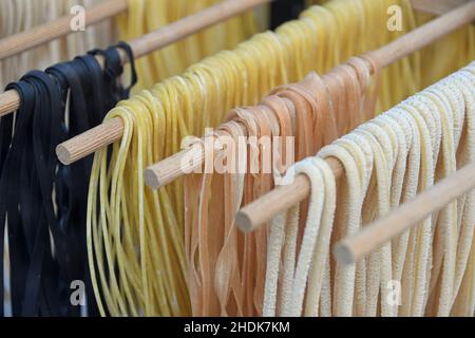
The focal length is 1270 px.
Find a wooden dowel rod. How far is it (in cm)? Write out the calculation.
Position in the image: (280, 200)
Opposite edges: (238, 225), (341, 164)
Apparent span = sqrt((341 - 238)^2 + (225 - 164)^2) = 120 px
Physical span: about 7.0 cm
Distance = focal length * physical span / apparent span = 1270 * 7.0 / 120 = 74.1 cm
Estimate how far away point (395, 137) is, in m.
0.802
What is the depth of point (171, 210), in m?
0.900
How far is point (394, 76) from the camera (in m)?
1.052
